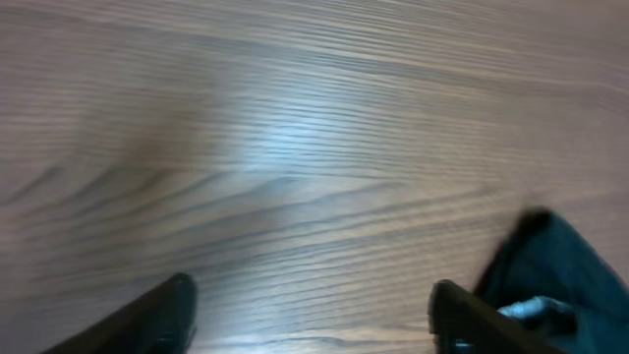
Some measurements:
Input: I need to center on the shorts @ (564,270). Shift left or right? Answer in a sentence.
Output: To reach the shorts @ (564,270), the hand has to go right.
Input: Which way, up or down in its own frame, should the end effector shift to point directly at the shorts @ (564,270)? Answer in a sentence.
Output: In the gripper's frame, pointing straight at the shorts @ (564,270) requires the gripper to move down.
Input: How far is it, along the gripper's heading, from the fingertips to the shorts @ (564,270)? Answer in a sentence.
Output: The forward offset of the shorts @ (564,270) from the gripper's fingertips along the tool axis is 6.3 in.
